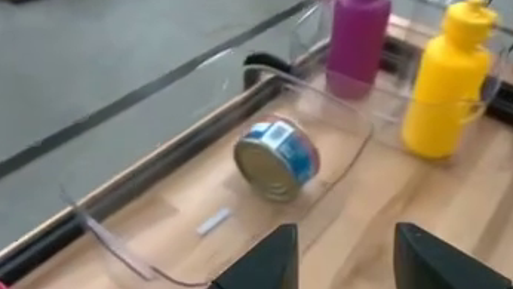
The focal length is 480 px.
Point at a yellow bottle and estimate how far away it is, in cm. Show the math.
Position in the image: (455, 58)
Edge pixels: (420, 66), (481, 86)
Size in pixels = √((481 - 420)² + (86 - 66)²) = 64 px
Real size ≈ 6.9 cm
Distance = focal length × real size / size in pixels = 480 × 6.9 / 64 = 51.8 cm
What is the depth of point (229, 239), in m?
0.481
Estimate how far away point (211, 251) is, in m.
0.469
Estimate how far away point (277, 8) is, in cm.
277.4
